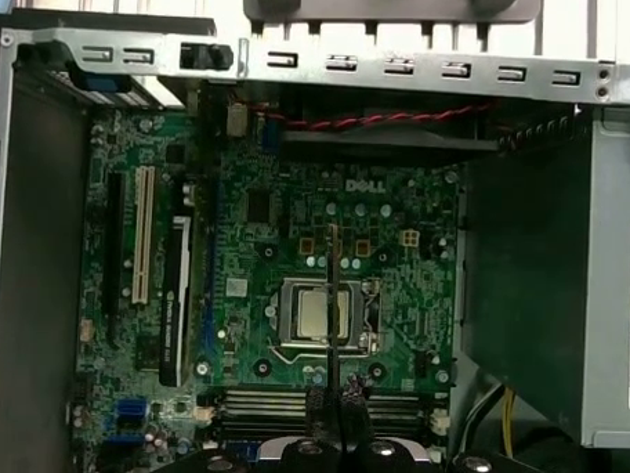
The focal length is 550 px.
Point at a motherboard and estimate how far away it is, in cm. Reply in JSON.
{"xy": [202, 311], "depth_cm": 31.9}
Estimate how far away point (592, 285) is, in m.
0.222
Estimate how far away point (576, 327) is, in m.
0.229
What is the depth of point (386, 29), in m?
0.378
